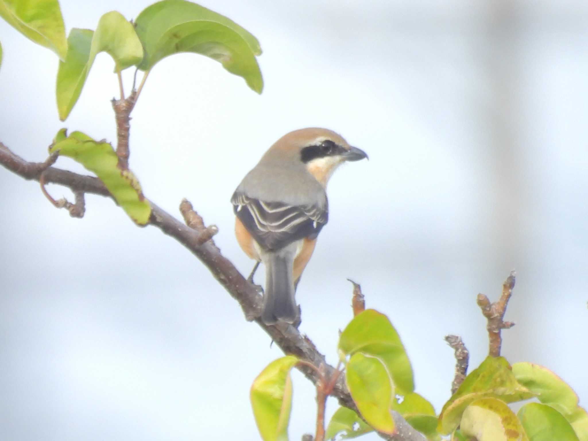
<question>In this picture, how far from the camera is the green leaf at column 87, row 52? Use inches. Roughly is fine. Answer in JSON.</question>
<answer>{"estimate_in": 29}</answer>
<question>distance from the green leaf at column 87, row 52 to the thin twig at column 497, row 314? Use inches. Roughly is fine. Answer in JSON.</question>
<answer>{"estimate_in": 13}</answer>
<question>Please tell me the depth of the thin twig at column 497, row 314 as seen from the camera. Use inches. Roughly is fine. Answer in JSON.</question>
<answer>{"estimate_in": 30}</answer>
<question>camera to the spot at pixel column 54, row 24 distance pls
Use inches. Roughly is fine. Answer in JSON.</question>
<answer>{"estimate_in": 27}</answer>
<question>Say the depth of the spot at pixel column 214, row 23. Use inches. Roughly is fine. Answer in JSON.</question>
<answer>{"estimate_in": 29}</answer>
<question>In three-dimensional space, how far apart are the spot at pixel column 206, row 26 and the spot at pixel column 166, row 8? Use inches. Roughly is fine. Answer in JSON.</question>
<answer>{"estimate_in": 1}</answer>
